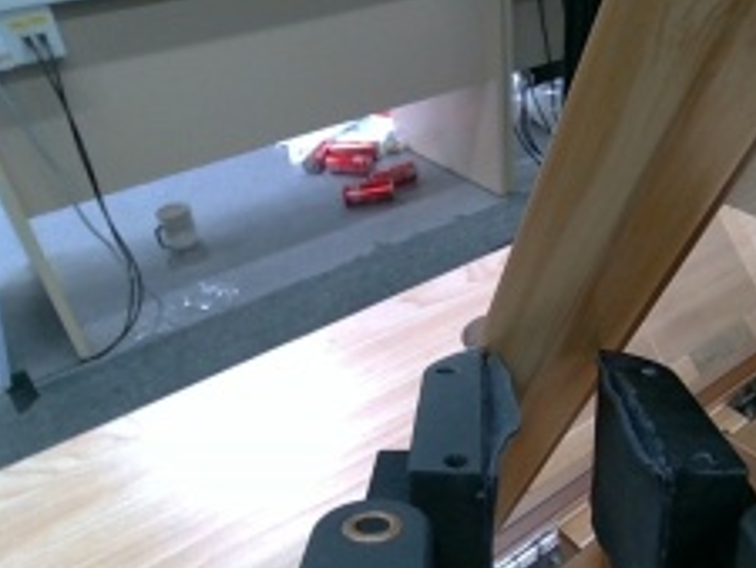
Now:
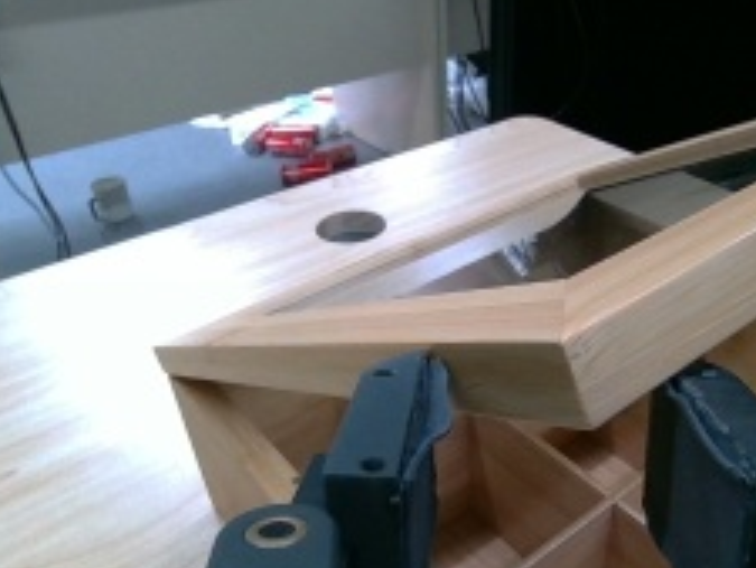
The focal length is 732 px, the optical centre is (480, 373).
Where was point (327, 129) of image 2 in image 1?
[386, 144]
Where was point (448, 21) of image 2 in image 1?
[513, 36]
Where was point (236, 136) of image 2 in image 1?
[295, 154]
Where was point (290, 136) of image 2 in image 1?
[349, 153]
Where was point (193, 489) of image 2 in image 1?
out of view
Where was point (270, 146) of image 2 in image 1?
[329, 164]
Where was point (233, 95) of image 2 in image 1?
[295, 123]
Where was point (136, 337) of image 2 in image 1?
[289, 491]
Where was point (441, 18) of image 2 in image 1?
[507, 33]
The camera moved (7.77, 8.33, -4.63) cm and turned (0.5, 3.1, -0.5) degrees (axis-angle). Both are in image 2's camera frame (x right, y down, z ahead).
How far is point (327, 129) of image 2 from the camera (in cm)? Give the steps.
Same point in image 1: (386, 144)
Lens distortion: small
Without the rotation = (386, 144) rotated by (-0.5, -3.1, 0.5) degrees = (348, 148)
Disparity in x = 348 - 327 = 21 px
Pixels from centre = 348 - 480 = -132 px
Depth = (focal length * move right - pixels from centre * move ahead) / disparity = (732 * 7.77 - (-132) * (-4.63)) / 21 = (5687.64 - 611.16) / 21 = 5076.48 / 21 = 241.7 cm
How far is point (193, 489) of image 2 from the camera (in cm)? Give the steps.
Same point in image 1: out of view, so can't triangulate
Depth: about 32.5 cm
